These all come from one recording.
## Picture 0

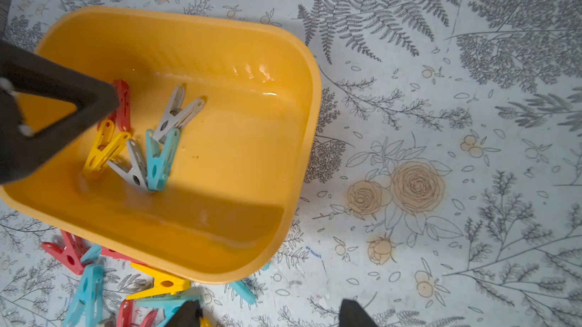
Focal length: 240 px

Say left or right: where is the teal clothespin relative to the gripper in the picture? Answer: Left
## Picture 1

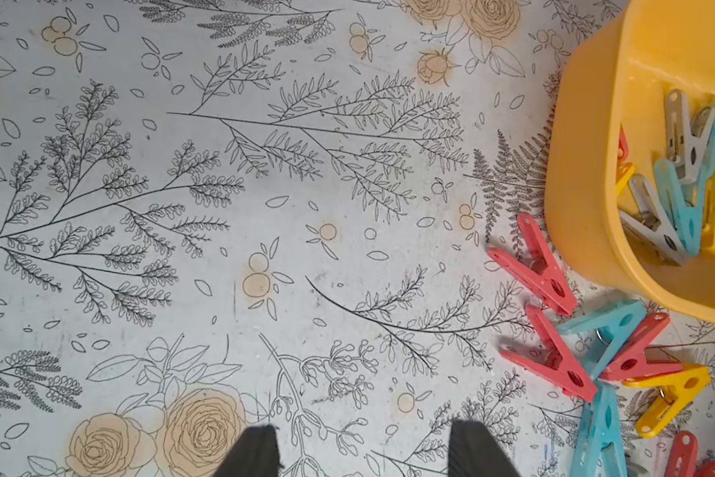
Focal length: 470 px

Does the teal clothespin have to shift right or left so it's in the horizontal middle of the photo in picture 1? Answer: Left
